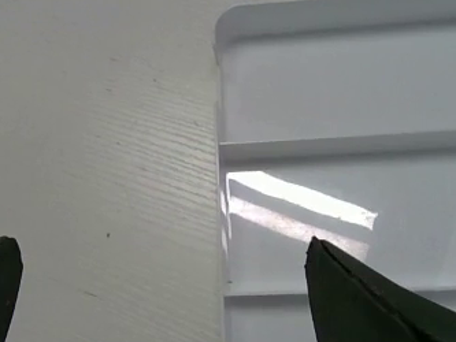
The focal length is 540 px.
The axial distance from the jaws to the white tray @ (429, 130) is 0.134 metres.
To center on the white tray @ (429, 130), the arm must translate right.
